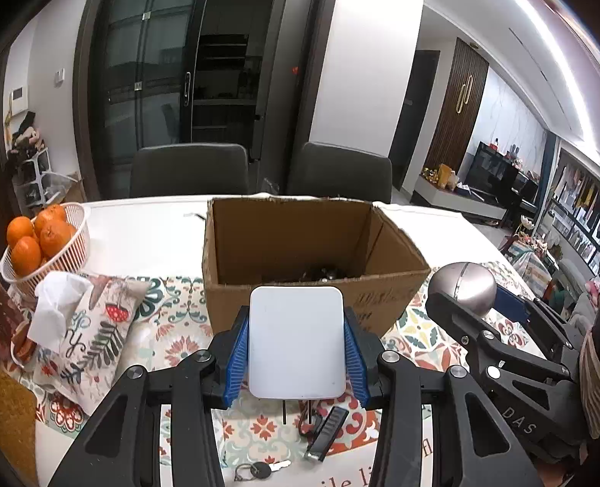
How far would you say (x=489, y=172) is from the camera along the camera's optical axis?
2.512 meters

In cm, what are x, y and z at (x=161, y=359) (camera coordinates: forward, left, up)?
(23.6, 17.7, -14.6)

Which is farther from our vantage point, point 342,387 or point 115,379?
point 115,379

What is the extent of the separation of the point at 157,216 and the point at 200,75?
10.234 ft

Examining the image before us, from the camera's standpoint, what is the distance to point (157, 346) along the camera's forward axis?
24.8 centimetres

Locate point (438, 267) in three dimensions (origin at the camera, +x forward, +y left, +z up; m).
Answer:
(0.493, -0.333, -0.053)

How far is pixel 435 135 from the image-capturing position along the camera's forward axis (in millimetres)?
2190

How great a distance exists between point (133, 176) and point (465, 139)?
3.306m

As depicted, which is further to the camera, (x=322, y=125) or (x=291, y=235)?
(x=322, y=125)

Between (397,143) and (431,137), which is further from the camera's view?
(397,143)

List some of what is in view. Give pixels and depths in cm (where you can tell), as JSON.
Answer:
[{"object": "fabric tissue pouch", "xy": [96, 330]}, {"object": "white flat rounded-corner case", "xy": [297, 341], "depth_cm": 9.5}, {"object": "worktop", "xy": [145, 227], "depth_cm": 43.5}, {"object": "ring", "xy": [237, 475]}, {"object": "cardboard box", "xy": [314, 261], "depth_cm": 37.1}]

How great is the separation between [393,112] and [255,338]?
1630 mm

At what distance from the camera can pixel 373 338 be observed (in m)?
0.086

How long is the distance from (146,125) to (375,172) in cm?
135.1

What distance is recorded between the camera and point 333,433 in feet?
0.596

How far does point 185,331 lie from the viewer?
27.7cm

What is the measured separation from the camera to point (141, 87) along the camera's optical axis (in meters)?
0.933

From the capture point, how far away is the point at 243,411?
0.210 meters
